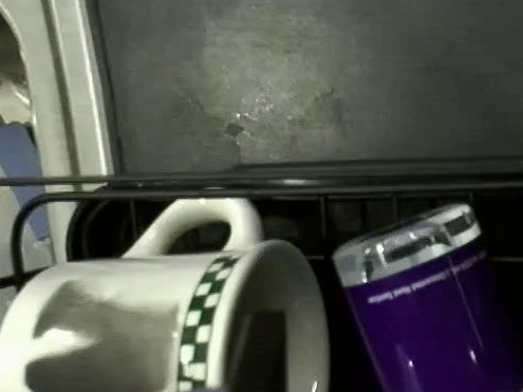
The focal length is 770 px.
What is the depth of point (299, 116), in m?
0.34
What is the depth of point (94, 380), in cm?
23.7
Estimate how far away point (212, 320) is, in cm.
22.5
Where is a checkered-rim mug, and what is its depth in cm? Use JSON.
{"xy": [119, 336], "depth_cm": 23.7}
